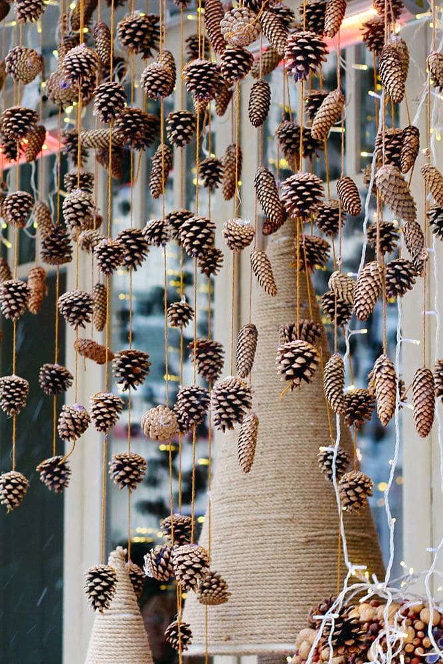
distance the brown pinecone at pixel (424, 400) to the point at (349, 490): 0.23m
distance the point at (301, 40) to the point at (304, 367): 0.45m
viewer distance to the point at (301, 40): 2.53m
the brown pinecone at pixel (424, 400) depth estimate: 2.42m
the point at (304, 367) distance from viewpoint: 2.47m
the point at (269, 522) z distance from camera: 2.92m
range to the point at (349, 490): 2.59m
